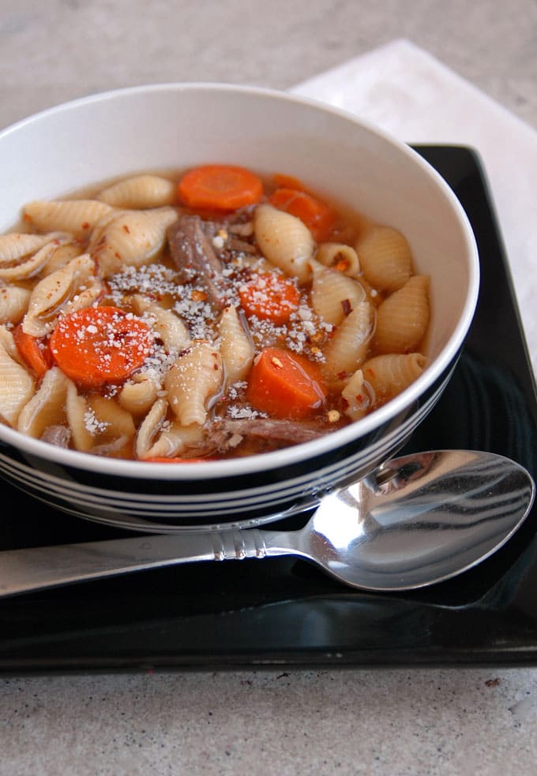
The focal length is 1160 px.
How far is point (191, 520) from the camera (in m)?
0.275
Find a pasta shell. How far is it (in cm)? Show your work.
Location: (65, 215)
Edge pixels: (24, 214), (110, 211)
Size in pixels = √((110 − 24)² + (214 − 211)²) = 86 px
Actual size ≈ 2.7 cm
Depth = focal length × actual size / size in pixels = 1160 × 2.7 / 86 = 36.4 cm
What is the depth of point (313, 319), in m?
0.339
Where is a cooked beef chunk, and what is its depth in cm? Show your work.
Location: (261, 431)
Edge pixels: (211, 431), (325, 431)
Size in pixels = 325 − 211 = 114 px
Actual size ≈ 3.0 cm
Depth = focal length × actual size / size in pixels = 1160 × 3.0 / 114 = 30.5 cm
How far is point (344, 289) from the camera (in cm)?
34.1
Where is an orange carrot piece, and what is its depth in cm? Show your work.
Location: (100, 345)
Edge pixels: (50, 351), (153, 338)
Size in pixels = √((153 − 50)² + (351 − 338)²) = 104 px
Actual size ≈ 2.9 cm
Depth = focal length × actual size / size in pixels = 1160 × 2.9 / 104 = 32.3 cm
